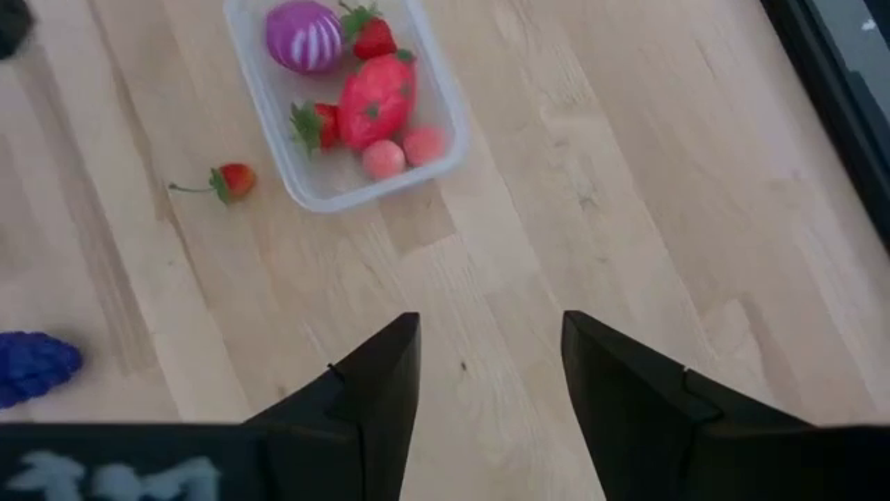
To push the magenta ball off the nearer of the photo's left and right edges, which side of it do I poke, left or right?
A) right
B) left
A)
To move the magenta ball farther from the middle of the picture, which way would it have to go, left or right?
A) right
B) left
B)
